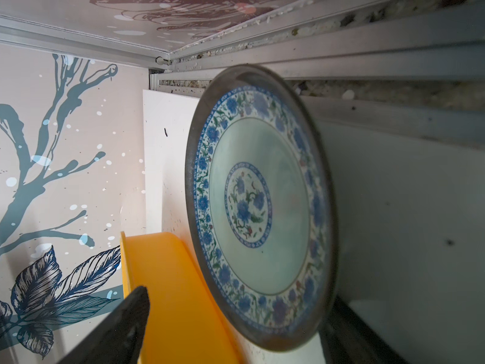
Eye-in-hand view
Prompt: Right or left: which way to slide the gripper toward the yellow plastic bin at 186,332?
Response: Left.

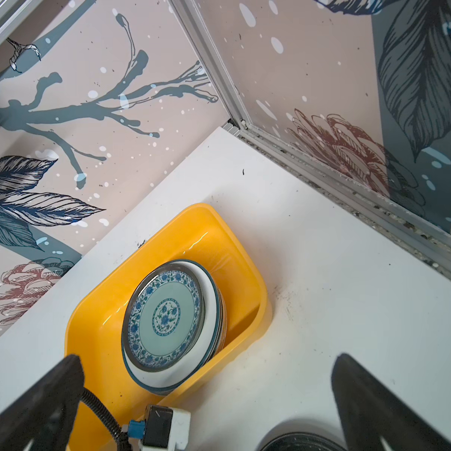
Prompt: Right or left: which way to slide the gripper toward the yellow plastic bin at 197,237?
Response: Left.

